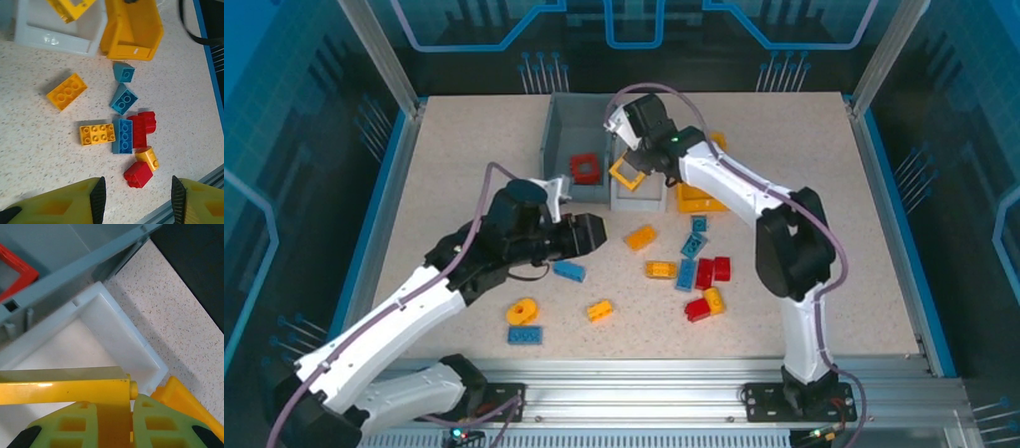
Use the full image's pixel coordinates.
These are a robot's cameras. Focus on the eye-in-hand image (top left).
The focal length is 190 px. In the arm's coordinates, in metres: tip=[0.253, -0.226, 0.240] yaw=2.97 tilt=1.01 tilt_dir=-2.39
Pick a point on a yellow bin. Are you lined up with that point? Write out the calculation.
Yellow bin: pixel (131, 32)
Going straight down, the gripper lands at: (21, 174)
Error right in the picture ≈ 0.178 m
Error up in the picture ≈ 0.315 m
Picture right, in the arm's axes = (cos(yaw), sin(yaw)) = (cos(2.97), sin(2.97)) = (-0.985, 0.171)
Picture up, in the arm's axes = (-sin(yaw), cos(yaw)) = (-0.171, -0.985)
Move = error right × picture right + error up × picture up = 0.178 × (-0.985, 0.171) + 0.315 × (-0.171, -0.985) = (-0.229, -0.280) m
Target = tip + move = (0.253, -0.226) + (-0.229, -0.280) = (0.024, -0.506) m
Distance to move = √((-0.229)² + (-0.280)²) = 0.362 m
Lined up (within 0.02 m)? 0.362 ≥ 0.02, so no
